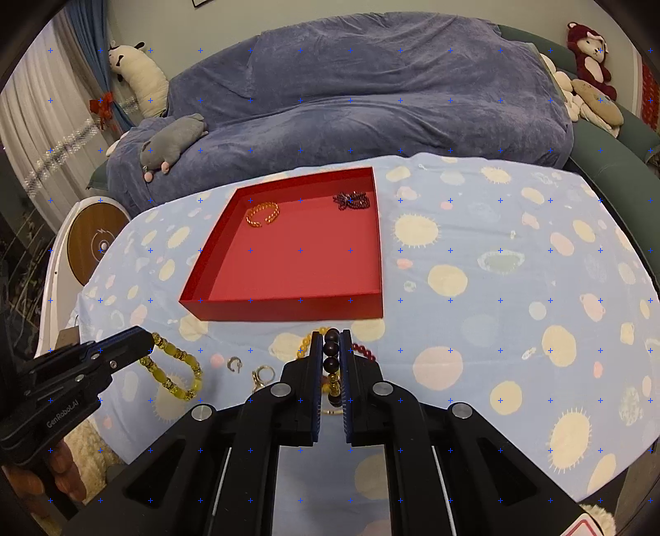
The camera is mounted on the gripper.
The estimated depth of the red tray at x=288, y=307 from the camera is 10.2 inches.
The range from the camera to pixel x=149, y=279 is 15.6 inches.
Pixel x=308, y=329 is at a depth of 10.7 inches.
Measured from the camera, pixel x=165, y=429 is 8.7 inches away.
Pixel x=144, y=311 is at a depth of 13.7 inches.
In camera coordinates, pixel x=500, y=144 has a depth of 27.8 inches.
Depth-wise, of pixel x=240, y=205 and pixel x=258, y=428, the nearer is pixel x=258, y=428.
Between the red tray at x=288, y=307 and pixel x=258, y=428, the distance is 7.8 inches.
